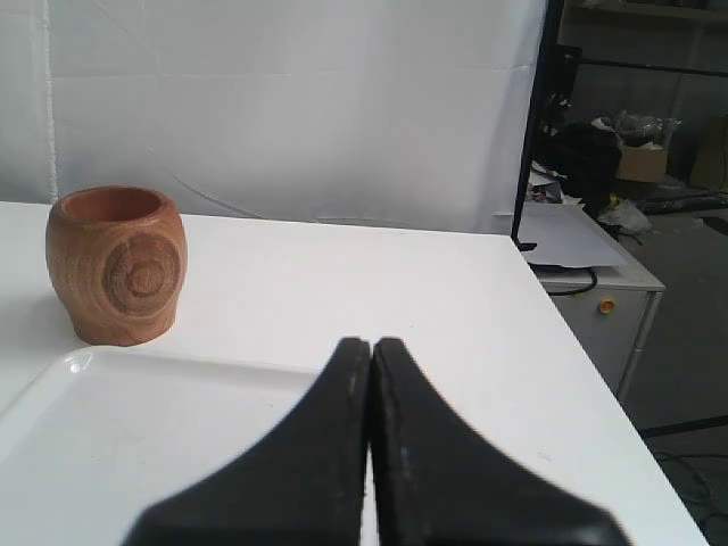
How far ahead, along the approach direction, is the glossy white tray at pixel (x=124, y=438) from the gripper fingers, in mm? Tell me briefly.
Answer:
Approximately 203 mm.
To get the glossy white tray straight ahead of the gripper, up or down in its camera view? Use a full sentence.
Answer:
Shift down, then it points at the glossy white tray.
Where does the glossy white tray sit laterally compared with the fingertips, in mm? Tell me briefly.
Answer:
155 mm to the left or so.
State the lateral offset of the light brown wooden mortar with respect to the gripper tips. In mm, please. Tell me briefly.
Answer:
179 mm to the left or so.
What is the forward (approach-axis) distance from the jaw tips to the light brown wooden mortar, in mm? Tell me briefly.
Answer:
About 287 mm, forward only.
